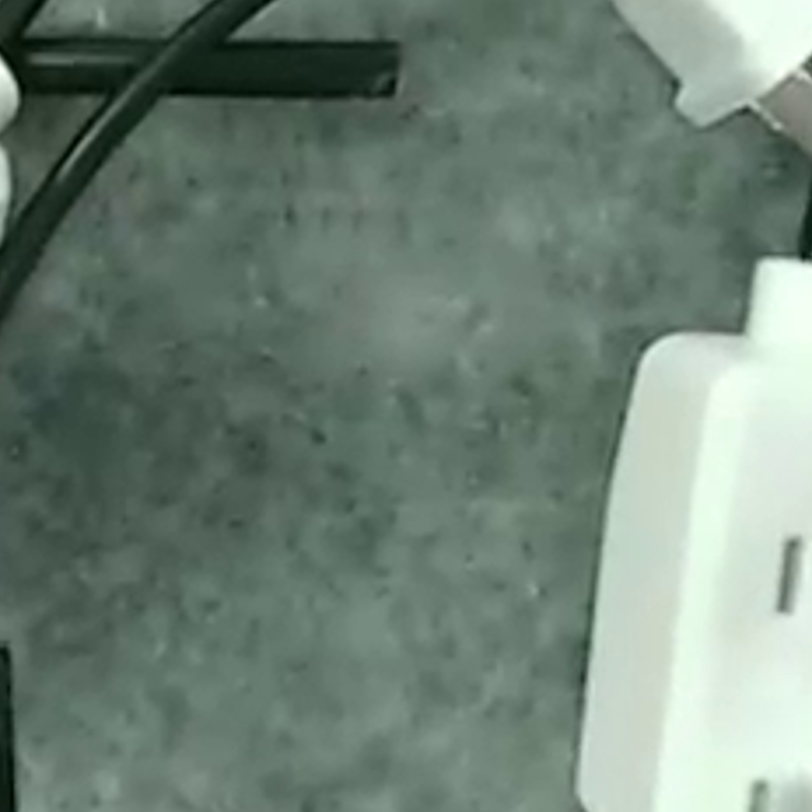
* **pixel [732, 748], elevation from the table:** 21 mm
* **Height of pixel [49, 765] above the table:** 0 mm
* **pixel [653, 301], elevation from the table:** 0 mm
